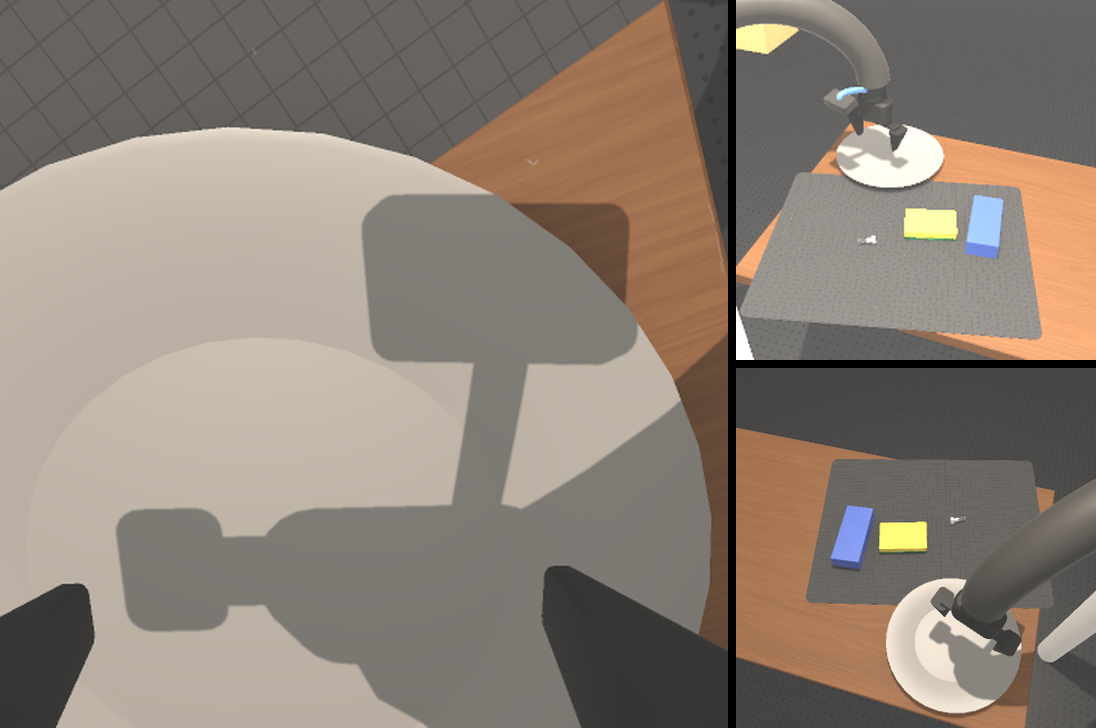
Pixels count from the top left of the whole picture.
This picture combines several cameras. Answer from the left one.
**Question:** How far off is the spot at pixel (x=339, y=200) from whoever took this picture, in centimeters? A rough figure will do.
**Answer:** Around 17 cm

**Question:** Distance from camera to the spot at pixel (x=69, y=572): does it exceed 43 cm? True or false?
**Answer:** False

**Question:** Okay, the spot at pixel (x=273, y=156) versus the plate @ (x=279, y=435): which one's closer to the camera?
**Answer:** The spot at pixel (x=273, y=156)

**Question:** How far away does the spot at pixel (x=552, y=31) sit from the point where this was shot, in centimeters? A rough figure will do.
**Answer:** Around 18 cm

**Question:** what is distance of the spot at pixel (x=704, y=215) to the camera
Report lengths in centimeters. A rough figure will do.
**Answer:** Around 19 cm

